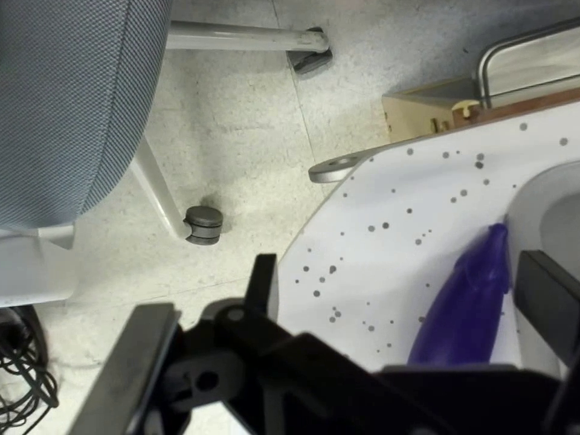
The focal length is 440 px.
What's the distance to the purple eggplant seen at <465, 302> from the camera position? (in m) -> 0.17 metres, roughly.
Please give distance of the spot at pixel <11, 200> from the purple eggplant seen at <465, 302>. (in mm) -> Around 362 millimetres, point to point.
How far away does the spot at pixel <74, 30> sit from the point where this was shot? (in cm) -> 31 centimetres or so.
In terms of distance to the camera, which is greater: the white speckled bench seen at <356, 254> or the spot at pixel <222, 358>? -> Probably the white speckled bench seen at <356, 254>.
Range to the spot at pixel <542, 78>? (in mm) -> Around 293 millimetres.
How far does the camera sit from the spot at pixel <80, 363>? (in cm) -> 103 centimetres.
